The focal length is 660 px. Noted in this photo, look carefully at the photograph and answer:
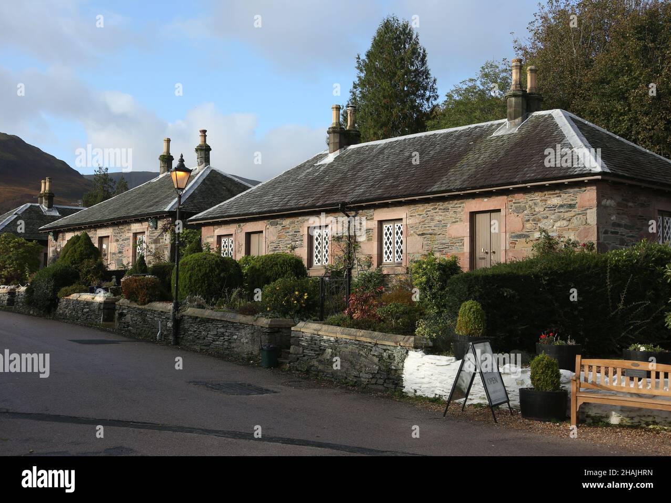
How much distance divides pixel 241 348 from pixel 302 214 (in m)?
7.19

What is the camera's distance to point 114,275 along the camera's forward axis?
26.8 m

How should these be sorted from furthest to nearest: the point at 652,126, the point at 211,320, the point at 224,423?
the point at 652,126 → the point at 211,320 → the point at 224,423

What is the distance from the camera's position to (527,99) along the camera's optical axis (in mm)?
19952

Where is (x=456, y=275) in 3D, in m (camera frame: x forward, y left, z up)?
(11.77, -2.17, -0.44)

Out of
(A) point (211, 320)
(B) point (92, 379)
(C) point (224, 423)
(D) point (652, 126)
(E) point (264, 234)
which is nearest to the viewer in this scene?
(C) point (224, 423)

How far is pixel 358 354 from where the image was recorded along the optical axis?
12.4 metres

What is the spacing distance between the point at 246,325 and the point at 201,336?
1.75m

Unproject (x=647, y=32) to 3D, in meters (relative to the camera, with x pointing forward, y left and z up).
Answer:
(28.21, -13.40, 9.41)

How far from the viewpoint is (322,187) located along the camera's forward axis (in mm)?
21970

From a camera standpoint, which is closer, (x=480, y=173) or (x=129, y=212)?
(x=480, y=173)

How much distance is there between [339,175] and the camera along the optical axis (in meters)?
22.5

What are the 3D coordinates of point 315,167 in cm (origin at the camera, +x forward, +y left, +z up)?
(2478, 75, 319)

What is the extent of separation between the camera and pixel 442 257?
56.5ft

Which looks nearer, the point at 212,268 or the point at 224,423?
the point at 224,423

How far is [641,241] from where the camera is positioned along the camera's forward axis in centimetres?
1331

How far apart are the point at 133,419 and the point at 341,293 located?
8.28 meters

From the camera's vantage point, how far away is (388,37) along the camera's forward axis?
140ft

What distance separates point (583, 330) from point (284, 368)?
5997mm

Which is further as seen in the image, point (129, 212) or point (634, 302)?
point (129, 212)

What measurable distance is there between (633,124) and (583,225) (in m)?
14.6

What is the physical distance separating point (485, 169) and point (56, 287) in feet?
50.4

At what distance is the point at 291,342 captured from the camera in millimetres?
14034
